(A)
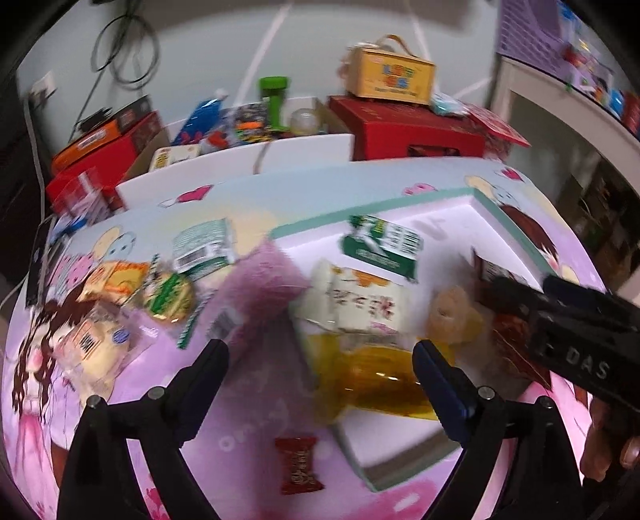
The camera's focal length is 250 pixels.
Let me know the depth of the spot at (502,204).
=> 29.5cm
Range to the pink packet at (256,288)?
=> 15.4cm
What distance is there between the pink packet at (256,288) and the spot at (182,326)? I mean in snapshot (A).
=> 9.6cm
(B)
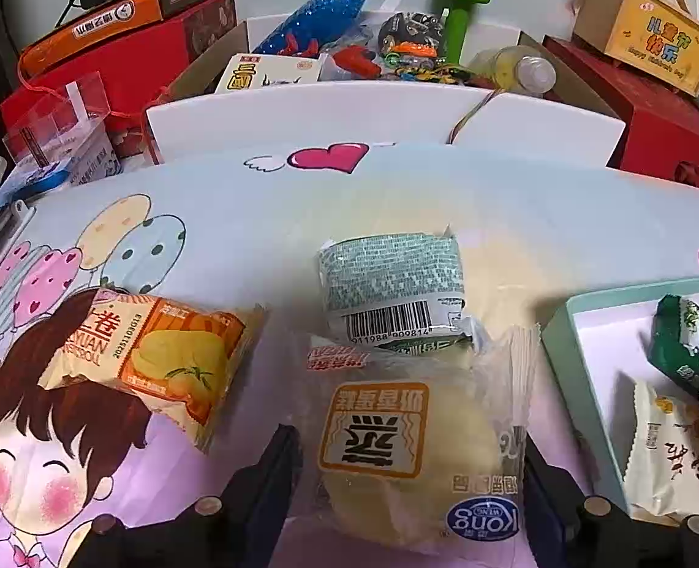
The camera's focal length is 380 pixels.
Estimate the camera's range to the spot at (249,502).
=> 7.2cm
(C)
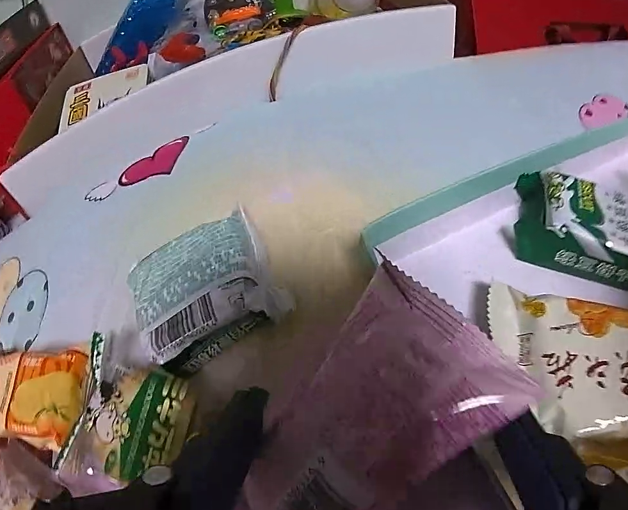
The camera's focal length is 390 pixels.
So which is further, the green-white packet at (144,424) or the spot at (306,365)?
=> The spot at (306,365)
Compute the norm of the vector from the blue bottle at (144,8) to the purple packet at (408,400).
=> 51.2cm
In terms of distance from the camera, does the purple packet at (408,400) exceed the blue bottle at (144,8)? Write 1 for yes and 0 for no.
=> 0
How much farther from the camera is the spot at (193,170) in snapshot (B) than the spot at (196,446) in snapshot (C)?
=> 16.9cm
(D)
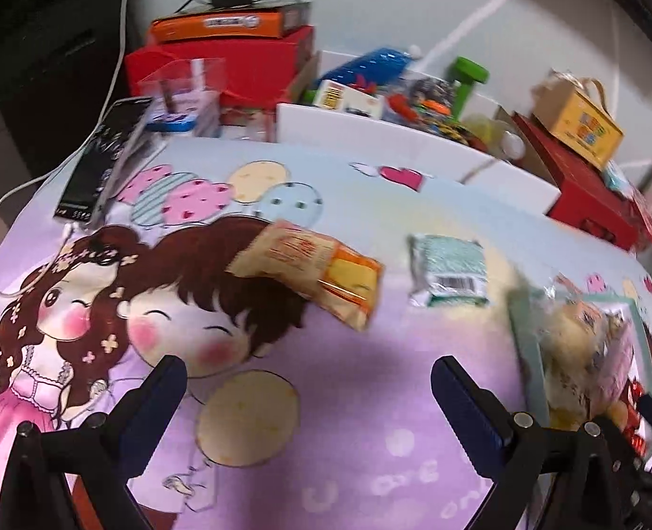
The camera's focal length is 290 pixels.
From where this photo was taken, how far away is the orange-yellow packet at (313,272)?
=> 17.9cm
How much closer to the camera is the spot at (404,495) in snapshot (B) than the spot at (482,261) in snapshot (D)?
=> 13.7cm
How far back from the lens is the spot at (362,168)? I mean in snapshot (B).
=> 24.4cm
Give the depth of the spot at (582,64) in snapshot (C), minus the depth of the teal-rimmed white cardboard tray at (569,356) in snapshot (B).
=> 12.1cm
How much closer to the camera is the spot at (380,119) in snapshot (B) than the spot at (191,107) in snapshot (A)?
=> 19.4cm
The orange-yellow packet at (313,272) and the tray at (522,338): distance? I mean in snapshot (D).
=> 19.1cm
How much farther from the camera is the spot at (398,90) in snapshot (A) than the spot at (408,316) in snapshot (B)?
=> 30.5cm
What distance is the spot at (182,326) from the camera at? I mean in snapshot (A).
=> 19.0cm
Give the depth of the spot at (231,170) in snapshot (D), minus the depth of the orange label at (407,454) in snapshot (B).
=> 18.4cm
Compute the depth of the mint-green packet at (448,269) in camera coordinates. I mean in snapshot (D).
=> 21.3cm
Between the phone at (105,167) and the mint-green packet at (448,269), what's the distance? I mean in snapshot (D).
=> 33.2cm
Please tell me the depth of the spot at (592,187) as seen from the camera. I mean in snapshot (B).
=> 24.8cm
